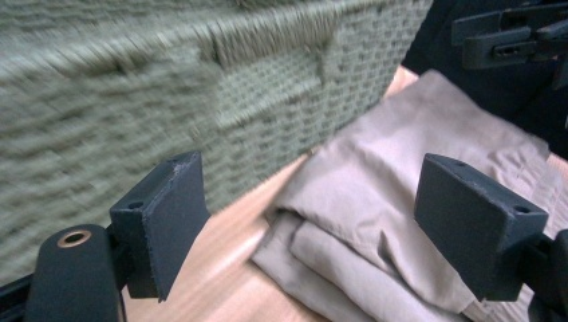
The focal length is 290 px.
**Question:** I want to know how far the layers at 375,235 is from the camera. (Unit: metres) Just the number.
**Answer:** 0.168

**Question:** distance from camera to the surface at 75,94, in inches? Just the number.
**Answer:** 3.4

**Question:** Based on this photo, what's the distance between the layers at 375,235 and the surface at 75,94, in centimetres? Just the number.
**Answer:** 15.5

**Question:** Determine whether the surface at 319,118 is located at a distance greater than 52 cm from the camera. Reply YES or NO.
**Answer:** NO.

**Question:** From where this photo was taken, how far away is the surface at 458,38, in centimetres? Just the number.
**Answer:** 29.8

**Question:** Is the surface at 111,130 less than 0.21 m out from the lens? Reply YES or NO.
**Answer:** YES.

